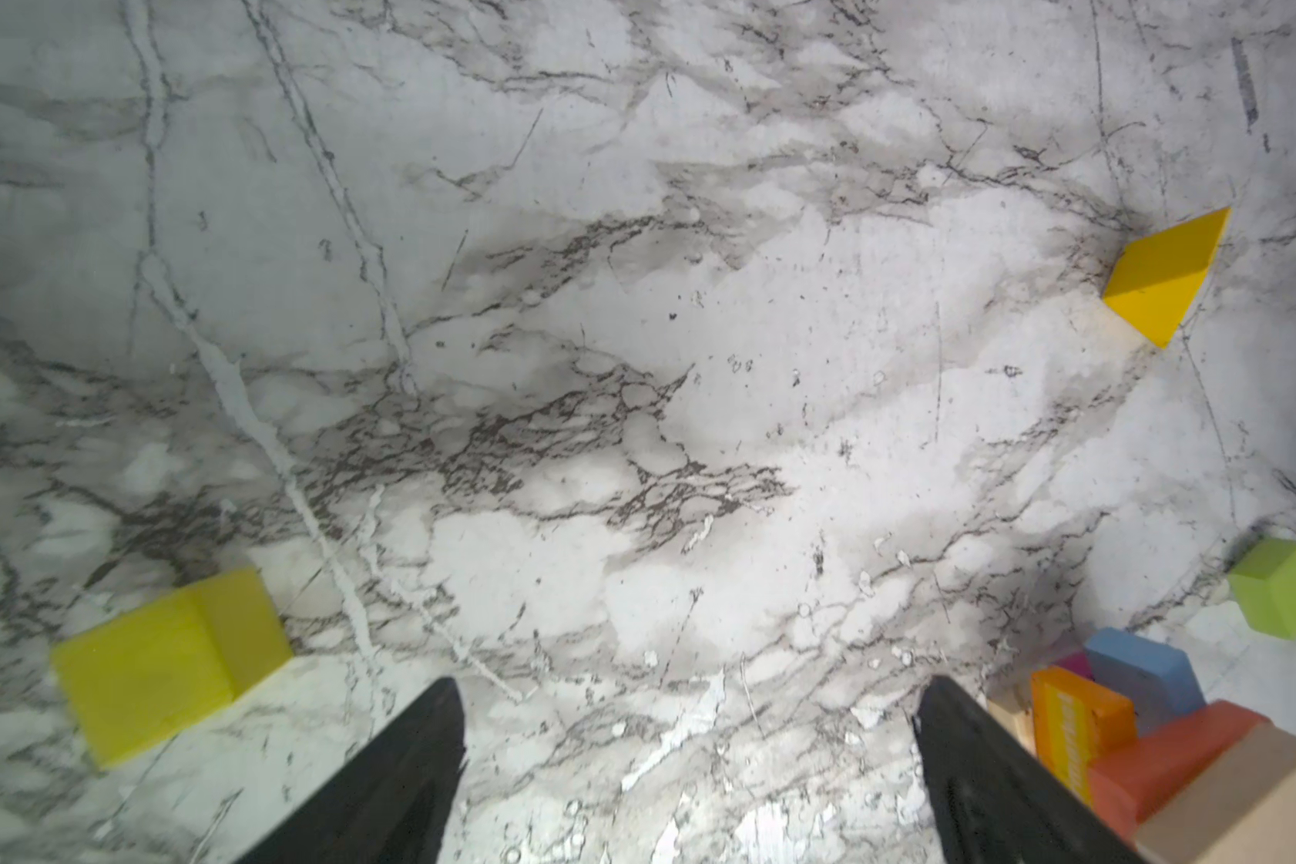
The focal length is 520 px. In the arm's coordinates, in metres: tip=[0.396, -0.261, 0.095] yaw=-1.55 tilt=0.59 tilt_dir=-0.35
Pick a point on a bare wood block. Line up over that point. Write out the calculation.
Bare wood block: at (1246, 805)
Spot straight below the gripper: (621, 592)
Gap right in the image ≈ 0.166 m
Gap up in the image ≈ -0.046 m
Image right, in the arm's axes = (cos(yaw), sin(yaw)) = (cos(-1.55), sin(-1.55)) = (0.021, -1.000)
Image up, in the arm's axes = (-sin(yaw), cos(yaw)) = (1.000, 0.021)
Move = gap right * image right + gap up * image up = 0.166 * (0.021, -1.000) + (-0.046) * (1.000, 0.021) = (-0.043, -0.167) m
New position = tip + move = (0.396, -0.261) + (-0.043, -0.167) = (0.353, -0.428) m
Distance to move = sqrt((-0.043)^2 + (-0.167)^2) = 0.172 m
Lined up already (within 0.02 m)? 0.172 >= 0.02, so no
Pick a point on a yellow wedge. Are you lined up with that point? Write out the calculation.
Yellow wedge: at (1163, 275)
Spot straight below the gripper: (621, 592)
Gap right in the image ≈ 0.217 m
Gap up in the image ≈ 0.114 m
Image right, in the arm's axes = (cos(yaw), sin(yaw)) = (cos(-1.55), sin(-1.55)) = (0.021, -1.000)
Image up, in the arm's axes = (-sin(yaw), cos(yaw)) = (1.000, 0.021)
Move = gap right * image right + gap up * image up = 0.217 * (0.021, -1.000) + 0.114 * (1.000, 0.021) = (0.119, -0.215) m
New position = tip + move = (0.396, -0.261) + (0.119, -0.215) = (0.515, -0.476) m
Distance to move = sqrt(0.119^2 + (-0.215)^2) = 0.246 m
Lined up (within 0.02 m)? 0.246 >= 0.02, so no
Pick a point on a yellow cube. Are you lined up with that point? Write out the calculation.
Yellow cube: at (166, 660)
Spot straight below the gripper: (621, 592)
Gap right in the image ≈ -0.114 m
Gap up in the image ≈ -0.003 m
Image right, in the arm's axes = (cos(yaw), sin(yaw)) = (cos(-1.55), sin(-1.55)) = (0.021, -1.000)
Image up, in the arm's axes = (-sin(yaw), cos(yaw)) = (1.000, 0.021)
Move = gap right * image right + gap up * image up = -0.114 * (0.021, -1.000) + (-0.003) * (1.000, 0.021) = (-0.005, 0.114) m
New position = tip + move = (0.396, -0.261) + (-0.005, 0.114) = (0.391, -0.147) m
Distance to move = sqrt((-0.005)^2 + 0.114^2) = 0.114 m
Lined up (within 0.02 m)? 0.114 >= 0.02, so no
